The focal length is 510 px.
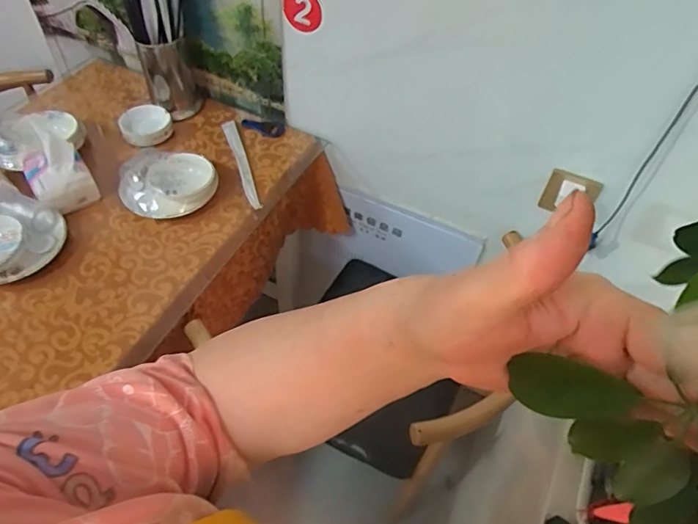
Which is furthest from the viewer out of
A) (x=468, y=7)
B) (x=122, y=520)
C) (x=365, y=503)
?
(x=365, y=503)

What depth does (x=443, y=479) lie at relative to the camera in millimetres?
1342

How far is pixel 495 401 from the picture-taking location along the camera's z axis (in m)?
0.81

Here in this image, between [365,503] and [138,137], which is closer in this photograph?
[138,137]

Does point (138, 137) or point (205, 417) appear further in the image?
point (138, 137)

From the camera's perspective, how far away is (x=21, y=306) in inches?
32.57

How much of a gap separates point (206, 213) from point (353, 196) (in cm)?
36.0

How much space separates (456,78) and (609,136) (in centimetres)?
28.6

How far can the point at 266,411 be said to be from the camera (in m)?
0.32

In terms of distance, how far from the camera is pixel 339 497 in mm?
1387

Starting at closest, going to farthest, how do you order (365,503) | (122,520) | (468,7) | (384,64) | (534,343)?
(534,343) < (122,520) < (468,7) < (384,64) < (365,503)

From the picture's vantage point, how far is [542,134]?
94.2 centimetres

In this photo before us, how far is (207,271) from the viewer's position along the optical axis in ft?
2.85

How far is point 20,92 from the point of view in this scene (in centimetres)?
127.8

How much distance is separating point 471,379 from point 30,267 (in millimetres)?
835

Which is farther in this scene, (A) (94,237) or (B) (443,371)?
(A) (94,237)

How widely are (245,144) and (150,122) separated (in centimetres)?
19.8

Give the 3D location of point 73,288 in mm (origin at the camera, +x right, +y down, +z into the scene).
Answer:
(-449, 42, 838)

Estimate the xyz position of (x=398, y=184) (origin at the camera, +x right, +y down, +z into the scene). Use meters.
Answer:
(0.106, -0.166, 1.104)

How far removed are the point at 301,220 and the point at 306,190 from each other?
0.07 metres

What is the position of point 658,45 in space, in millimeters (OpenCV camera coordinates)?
(483, -337, 802)

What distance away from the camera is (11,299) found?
836mm

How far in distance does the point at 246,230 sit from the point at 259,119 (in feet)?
1.06
